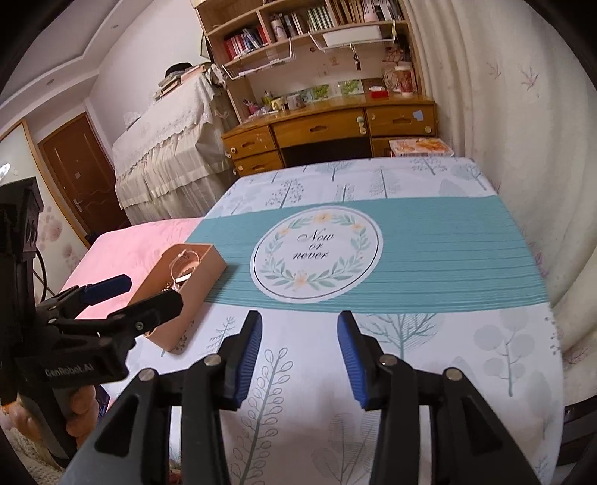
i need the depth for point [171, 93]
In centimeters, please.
That's 113.5 centimeters.
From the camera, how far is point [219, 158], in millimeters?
The camera is 1317 millimeters from point [219, 158].
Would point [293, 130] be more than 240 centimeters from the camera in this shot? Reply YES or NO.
NO
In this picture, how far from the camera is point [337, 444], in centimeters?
Close to 14.9 centimeters.
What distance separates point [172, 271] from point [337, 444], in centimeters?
Around 36.3 centimeters, point to point.
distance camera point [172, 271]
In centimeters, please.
It's about 36.2 centimeters away.
